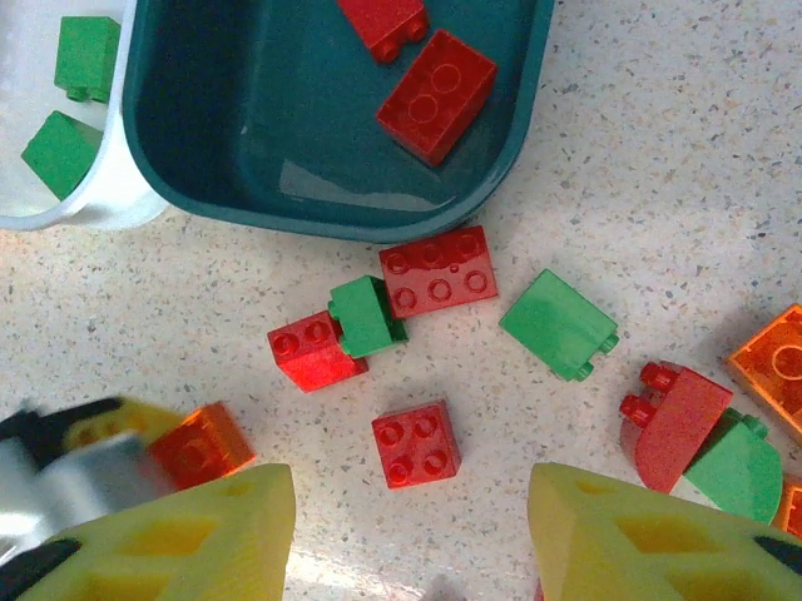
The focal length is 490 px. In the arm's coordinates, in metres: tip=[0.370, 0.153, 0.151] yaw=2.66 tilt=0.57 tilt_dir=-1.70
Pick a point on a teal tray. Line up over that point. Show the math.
Teal tray: at (521, 125)
Where the gripper would land: (474, 401)
Gap right in the image ≈ 0.024 m
Gap up in the image ≈ 0.098 m
Image right, in the arm's axes = (cos(yaw), sin(yaw)) = (cos(2.66), sin(2.66)) = (-0.886, 0.463)
Image up, in the arm's axes = (-sin(yaw), cos(yaw)) = (-0.463, -0.886)
Move = gap right × image right + gap up × image up = 0.024 × (-0.886, 0.463) + 0.098 × (-0.463, -0.886) = (-0.067, -0.076) m
Target = tip + move = (0.370, 0.153) + (-0.067, -0.076) = (0.303, 0.077) m
Distance to move = √((-0.067)² + (-0.076)²) = 0.101 m
Already lined up (within 0.02 m)? 0.101 ≥ 0.02, so no
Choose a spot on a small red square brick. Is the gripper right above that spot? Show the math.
Small red square brick: at (416, 445)
Where the gripper would land: (474, 401)
Gap right in the image ≈ -0.024 m
Gap up in the image ≈ -0.017 m
Image right, in the arm's axes = (cos(yaw), sin(yaw)) = (cos(2.66), sin(2.66)) = (-0.886, 0.463)
Image up, in the arm's axes = (-sin(yaw), cos(yaw)) = (-0.463, -0.886)
Move = gap right × image right + gap up × image up = -0.024 × (-0.886, 0.463) + (-0.017) × (-0.463, -0.886) = (0.029, 0.004) m
Target = tip + move = (0.370, 0.153) + (0.029, 0.004) = (0.399, 0.157) m
Distance to move = √(0.029² + 0.004²) = 0.029 m
Lined up (within 0.02 m)? 0.029 ≥ 0.02, so no
